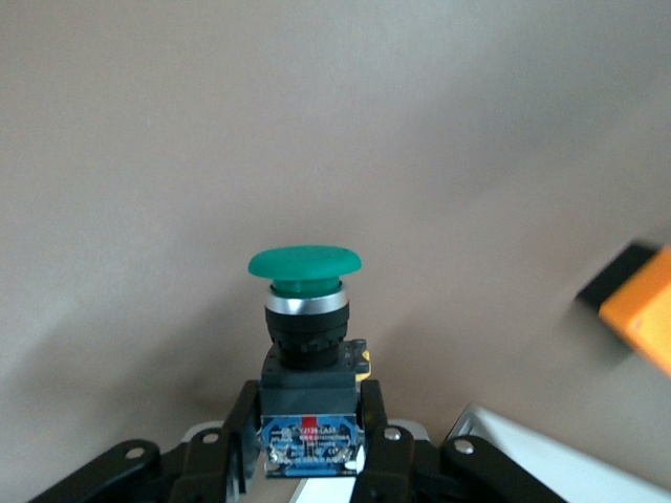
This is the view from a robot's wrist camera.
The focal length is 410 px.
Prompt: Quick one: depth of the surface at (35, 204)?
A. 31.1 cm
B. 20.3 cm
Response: A

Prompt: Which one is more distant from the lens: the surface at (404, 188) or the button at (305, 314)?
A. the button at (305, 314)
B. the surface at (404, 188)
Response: B

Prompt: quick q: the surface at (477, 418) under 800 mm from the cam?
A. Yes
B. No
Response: A

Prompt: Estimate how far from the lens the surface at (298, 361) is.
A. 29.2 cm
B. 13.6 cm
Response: B

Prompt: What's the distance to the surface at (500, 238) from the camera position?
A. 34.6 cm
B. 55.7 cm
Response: A

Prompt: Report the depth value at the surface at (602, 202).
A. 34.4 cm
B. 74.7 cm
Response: A

